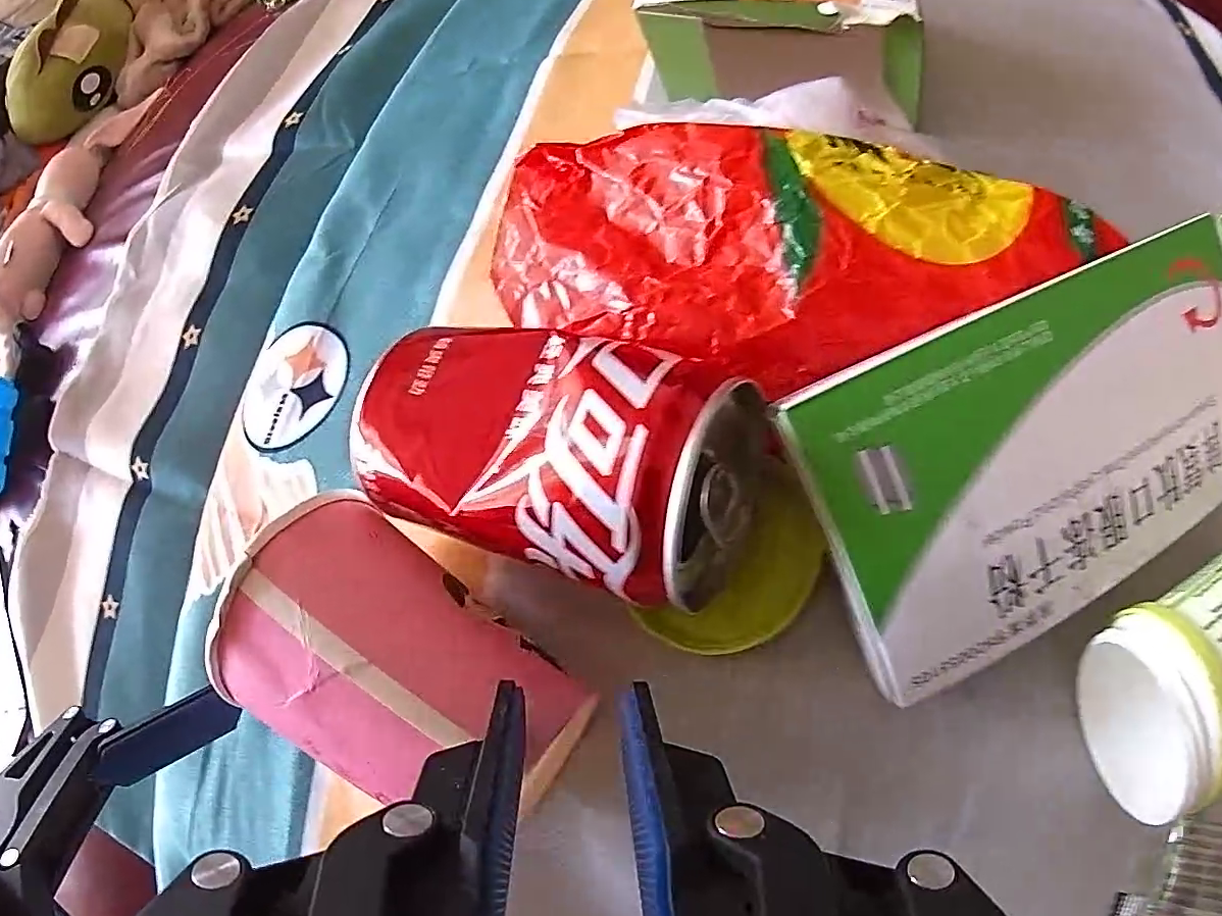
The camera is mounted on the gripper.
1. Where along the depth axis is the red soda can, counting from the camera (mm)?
120 millimeters.
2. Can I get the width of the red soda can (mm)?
51 millimeters.
